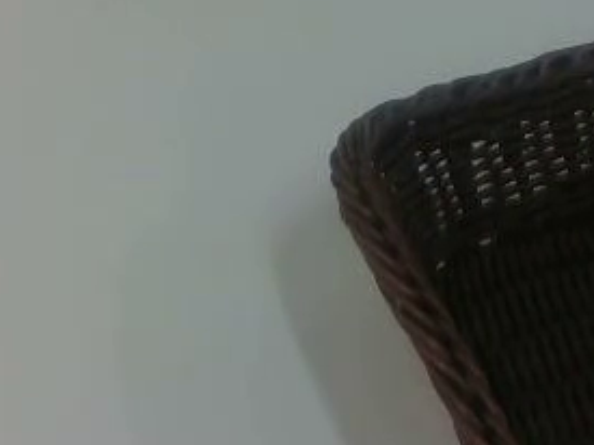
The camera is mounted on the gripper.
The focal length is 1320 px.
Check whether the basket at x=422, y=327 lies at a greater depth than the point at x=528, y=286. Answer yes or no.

no

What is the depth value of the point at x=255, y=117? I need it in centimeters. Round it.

59cm

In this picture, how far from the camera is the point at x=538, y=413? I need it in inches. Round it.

18in

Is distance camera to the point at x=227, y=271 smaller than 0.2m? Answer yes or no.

no

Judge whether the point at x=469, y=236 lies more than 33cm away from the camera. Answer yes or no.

yes

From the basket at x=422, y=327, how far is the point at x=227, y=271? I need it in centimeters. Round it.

12cm

